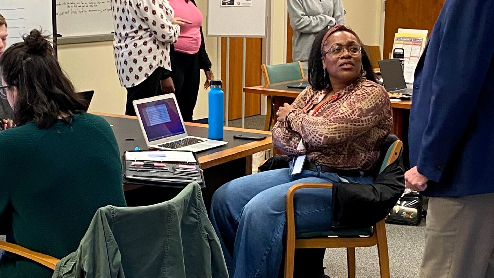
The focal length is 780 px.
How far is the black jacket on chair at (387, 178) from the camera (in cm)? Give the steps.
Edge pixels: (331, 225), (403, 162)
Real span ≈ 32.9 cm
Span in pixels = sqrt((403 - 331)^2 + (225 - 162)^2) = 96 px
Distance from the camera = focal length * real span / span in pixels = 780 * 32.9 / 96 = 267.3 cm
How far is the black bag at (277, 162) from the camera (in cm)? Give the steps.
Edge pixels: (261, 164), (292, 160)
Real span ≈ 13.0 cm
Span in pixels = sqrt((292 - 261)^2 + (164 - 160)^2) = 31 px
Distance from the camera = focal length * real span / span in pixels = 780 * 13.0 / 31 = 327.1 cm
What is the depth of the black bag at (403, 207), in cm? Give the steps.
Edge pixels: (386, 216), (422, 216)
Real span ≈ 19.2 cm
Span in pixels = 422 - 386 = 36 px
Distance from the camera = focal length * real span / span in pixels = 780 * 19.2 / 36 = 416.0 cm
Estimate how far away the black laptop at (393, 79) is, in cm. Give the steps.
Edge pixels: (395, 58), (403, 94)
Real span ≈ 21.6 cm
Span in pixels = sqrt((403 - 395)^2 + (94 - 58)^2) = 37 px
Distance from the camera = focal length * real span / span in pixels = 780 * 21.6 / 37 = 455.4 cm
